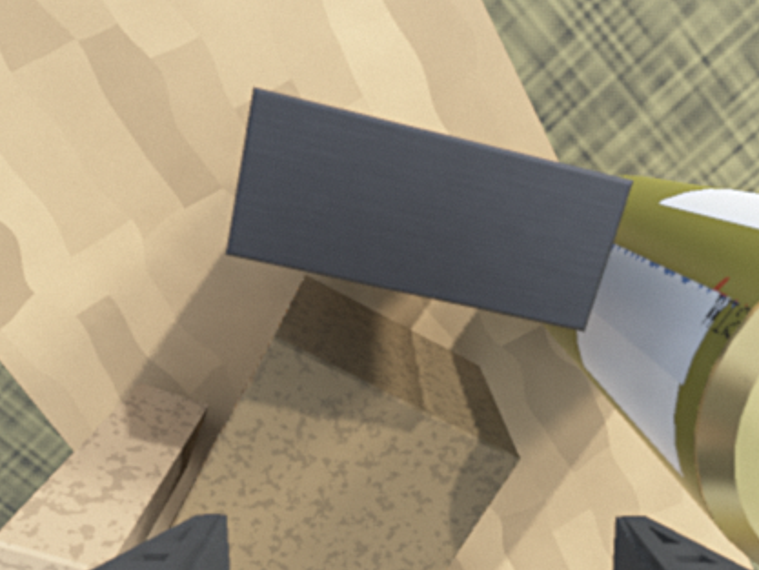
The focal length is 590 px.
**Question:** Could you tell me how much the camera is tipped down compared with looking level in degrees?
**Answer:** 76

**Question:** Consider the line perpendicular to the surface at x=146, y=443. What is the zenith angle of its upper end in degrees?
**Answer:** 90

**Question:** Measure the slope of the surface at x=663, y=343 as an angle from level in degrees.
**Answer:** 90

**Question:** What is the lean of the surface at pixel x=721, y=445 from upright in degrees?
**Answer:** 45

